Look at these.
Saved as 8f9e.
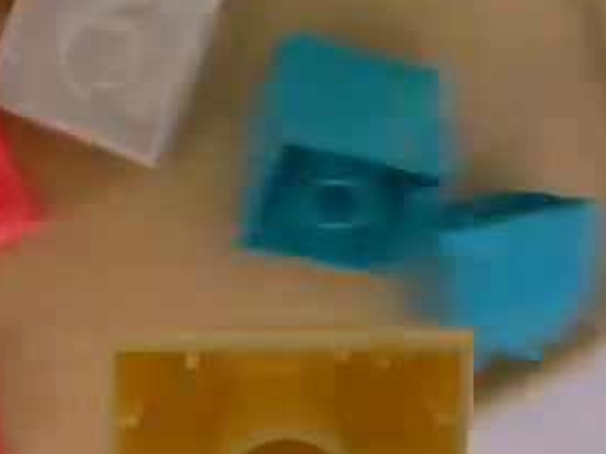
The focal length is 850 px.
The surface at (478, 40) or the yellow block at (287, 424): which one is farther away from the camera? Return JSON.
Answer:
{"answer": "surface at (478, 40)"}
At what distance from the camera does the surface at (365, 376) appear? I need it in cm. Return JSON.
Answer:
{"answer_cm": 8.1}
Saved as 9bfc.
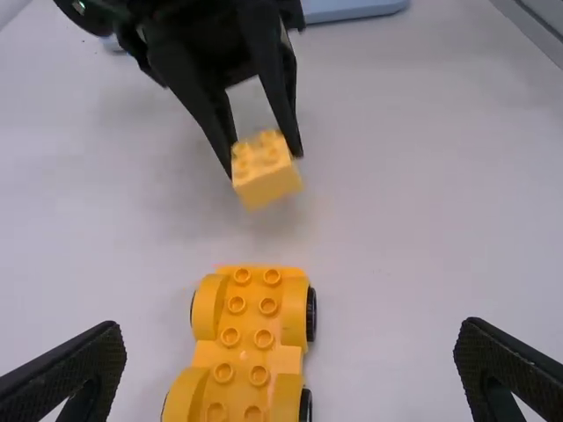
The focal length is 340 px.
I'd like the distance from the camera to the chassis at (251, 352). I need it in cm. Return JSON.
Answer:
{"answer_cm": 15.8}
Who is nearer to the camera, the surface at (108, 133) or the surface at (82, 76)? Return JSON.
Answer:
{"answer": "surface at (108, 133)"}
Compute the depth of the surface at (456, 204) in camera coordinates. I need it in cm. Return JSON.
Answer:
{"answer_cm": 22.3}
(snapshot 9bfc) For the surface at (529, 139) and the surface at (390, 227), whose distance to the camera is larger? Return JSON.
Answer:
{"answer": "surface at (529, 139)"}
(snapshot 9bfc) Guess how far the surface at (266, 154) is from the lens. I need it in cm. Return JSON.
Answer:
{"answer_cm": 18.1}
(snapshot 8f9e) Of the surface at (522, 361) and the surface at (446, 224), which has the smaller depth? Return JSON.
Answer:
{"answer": "surface at (446, 224)"}
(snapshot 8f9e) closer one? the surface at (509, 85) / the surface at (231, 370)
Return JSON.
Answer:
{"answer": "surface at (231, 370)"}
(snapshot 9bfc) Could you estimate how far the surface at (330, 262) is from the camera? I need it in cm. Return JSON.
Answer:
{"answer_cm": 20.7}
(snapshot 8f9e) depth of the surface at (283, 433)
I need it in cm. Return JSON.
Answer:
{"answer_cm": 7.6}
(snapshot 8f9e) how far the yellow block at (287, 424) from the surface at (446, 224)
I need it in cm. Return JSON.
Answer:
{"answer_cm": 8.6}
